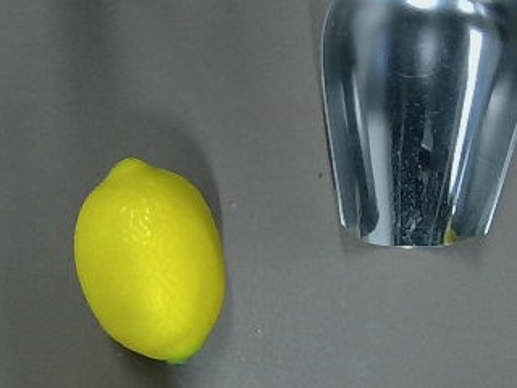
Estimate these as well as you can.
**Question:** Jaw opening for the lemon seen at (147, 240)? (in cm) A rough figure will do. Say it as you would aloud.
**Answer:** seven centimetres

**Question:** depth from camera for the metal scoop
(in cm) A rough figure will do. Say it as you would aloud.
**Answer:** thirty-three centimetres

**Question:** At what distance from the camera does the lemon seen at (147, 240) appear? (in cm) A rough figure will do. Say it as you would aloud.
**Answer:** thirty-one centimetres

